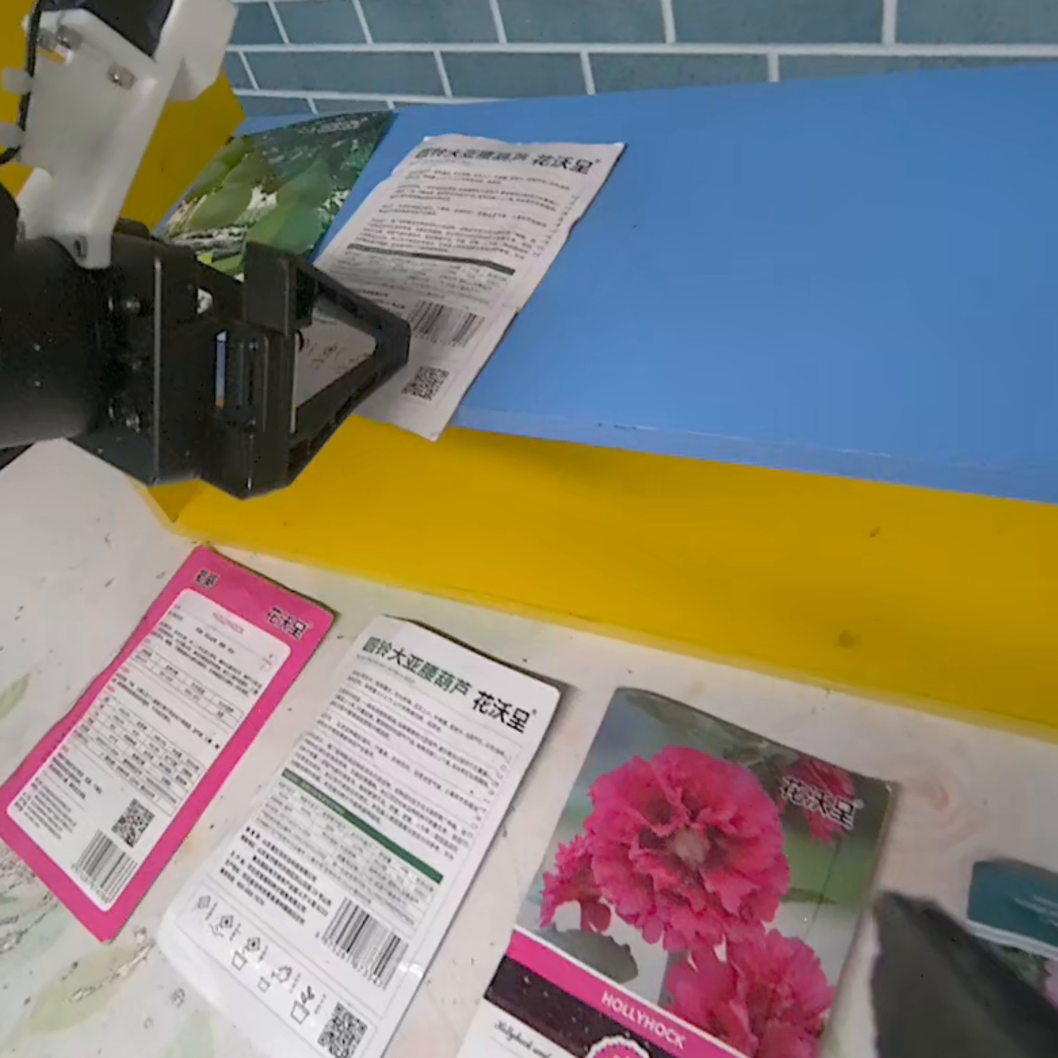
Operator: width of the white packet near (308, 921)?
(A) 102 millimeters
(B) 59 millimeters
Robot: A
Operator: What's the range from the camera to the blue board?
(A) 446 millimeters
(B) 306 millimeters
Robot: B
